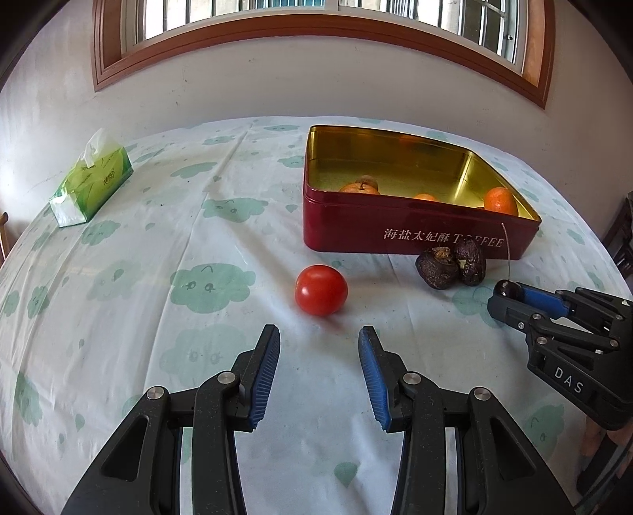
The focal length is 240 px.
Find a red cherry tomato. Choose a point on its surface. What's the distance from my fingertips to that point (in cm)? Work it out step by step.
Where the fingertips would meet: at (317, 331), depth ≈ 13.1 cm
Red cherry tomato: at (319, 288), depth ≈ 13.4 cm
Ahead = object depth - fingertip depth = 13.4 - 13.1 = 0.3 cm
Right of the fingertips ≈ 0.1 cm
Down from the fingertips ≈ -2.3 cm
Straight-line distance = √(ahead² + right² + down²) = √(0.3² + 0.1² + (-2.3)²) = 2.3 cm
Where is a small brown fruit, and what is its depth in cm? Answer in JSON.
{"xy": [436, 265], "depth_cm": 15.7}
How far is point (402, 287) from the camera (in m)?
0.165
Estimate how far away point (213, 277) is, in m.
0.165
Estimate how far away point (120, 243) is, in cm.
18.6
